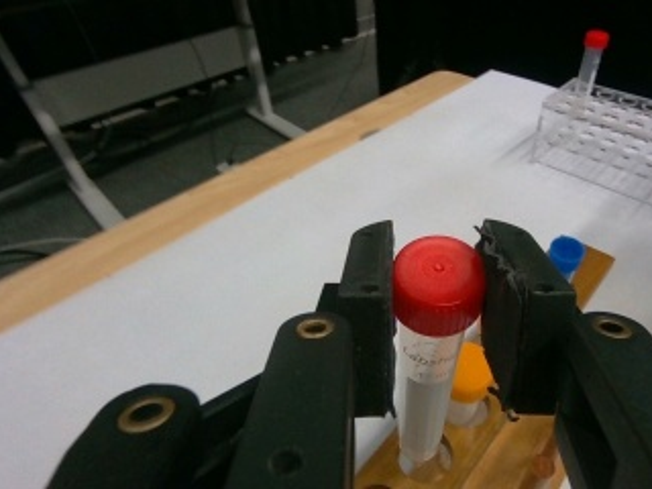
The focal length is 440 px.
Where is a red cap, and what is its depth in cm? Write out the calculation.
Position in the image: (439, 276)
Opposite edges: (439, 237), (439, 335)
Apparent size = 335 - 237 = 98 px
Real size ≈ 2.0 cm
Depth = focal length * real size / apparent size = 440 * 2.0 / 98 = 9.0 cm
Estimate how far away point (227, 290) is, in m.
0.367
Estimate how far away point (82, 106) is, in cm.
146.5
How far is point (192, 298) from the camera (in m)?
0.361
